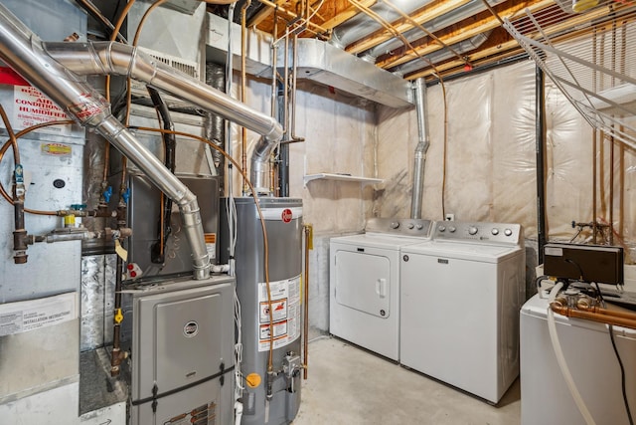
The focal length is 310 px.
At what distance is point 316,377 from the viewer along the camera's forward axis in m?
2.40

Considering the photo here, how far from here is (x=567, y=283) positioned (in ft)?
5.44

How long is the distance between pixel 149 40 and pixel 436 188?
264 centimetres

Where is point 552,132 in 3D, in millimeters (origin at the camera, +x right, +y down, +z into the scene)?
(1851, -629, 2465)

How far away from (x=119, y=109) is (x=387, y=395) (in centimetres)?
245

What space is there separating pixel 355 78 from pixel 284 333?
2.01m

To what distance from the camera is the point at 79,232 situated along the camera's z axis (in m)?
1.18

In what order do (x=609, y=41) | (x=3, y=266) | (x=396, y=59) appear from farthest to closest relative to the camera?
(x=396, y=59)
(x=609, y=41)
(x=3, y=266)

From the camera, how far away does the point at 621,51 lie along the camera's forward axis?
65.8 inches

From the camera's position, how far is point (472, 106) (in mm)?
2869

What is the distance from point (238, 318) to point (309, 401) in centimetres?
87

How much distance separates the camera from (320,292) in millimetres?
3035

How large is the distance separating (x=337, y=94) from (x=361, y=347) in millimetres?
2471

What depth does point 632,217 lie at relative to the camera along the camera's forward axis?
2141 mm

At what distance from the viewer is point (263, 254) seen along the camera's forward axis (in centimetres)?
177

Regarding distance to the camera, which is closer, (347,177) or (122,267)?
(122,267)

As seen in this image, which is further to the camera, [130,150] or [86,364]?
[86,364]

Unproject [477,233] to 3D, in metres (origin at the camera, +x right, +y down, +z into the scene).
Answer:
(1.32, 0.17, 2.58)

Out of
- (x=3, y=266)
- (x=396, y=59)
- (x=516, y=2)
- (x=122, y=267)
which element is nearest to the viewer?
(x=3, y=266)

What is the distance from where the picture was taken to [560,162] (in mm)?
2432

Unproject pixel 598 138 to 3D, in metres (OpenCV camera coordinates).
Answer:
(2.03, -0.53, 2.25)

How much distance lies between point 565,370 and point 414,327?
4.06 ft

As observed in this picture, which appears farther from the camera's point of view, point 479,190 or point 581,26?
point 479,190
